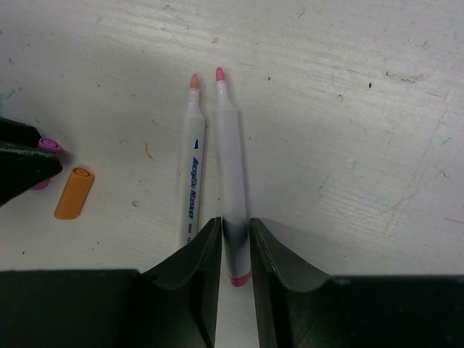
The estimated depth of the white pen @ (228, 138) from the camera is 140 mm.
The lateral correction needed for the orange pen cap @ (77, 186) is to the left.
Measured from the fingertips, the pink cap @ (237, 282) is 40 mm away.
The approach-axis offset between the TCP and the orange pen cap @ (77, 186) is 17 mm.
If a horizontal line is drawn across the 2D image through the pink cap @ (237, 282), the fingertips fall above it.
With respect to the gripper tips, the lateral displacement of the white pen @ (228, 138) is 3 mm to the left.
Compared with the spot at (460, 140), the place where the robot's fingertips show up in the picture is lower.
